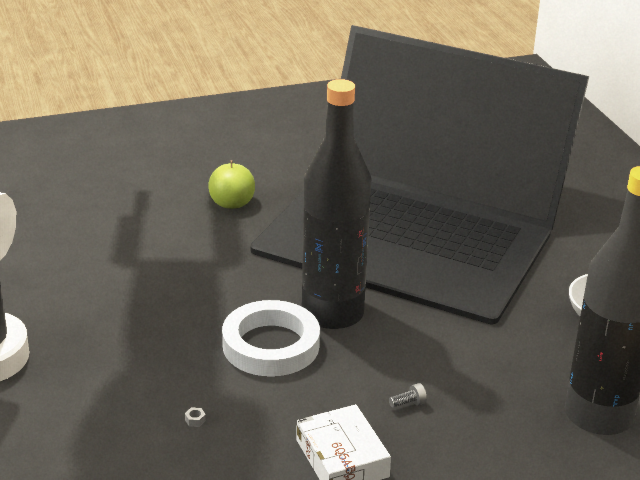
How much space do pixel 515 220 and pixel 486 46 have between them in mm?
2747

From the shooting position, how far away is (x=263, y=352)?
1387 mm

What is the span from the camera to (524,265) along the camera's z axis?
156.6cm

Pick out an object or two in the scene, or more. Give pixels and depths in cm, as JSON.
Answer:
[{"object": "laptop", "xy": [450, 170], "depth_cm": 168.3}, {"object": "bottle", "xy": [336, 218], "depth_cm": 138.1}]

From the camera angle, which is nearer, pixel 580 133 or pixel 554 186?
pixel 554 186

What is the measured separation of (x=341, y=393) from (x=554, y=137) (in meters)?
0.488

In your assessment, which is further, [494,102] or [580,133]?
[580,133]

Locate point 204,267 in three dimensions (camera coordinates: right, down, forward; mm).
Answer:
(-147, 35, 1566)

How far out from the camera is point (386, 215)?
5.440 ft

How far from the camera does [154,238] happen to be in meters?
1.619

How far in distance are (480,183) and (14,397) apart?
0.684 m

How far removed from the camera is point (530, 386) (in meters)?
1.386

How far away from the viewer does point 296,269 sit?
5.143 feet

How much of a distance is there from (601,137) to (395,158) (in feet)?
1.210

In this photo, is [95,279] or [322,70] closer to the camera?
[95,279]

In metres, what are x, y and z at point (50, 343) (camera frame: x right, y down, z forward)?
(-0.312, 0.120, 1.430)

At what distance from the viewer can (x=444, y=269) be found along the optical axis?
5.100 feet

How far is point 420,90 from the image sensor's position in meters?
1.686
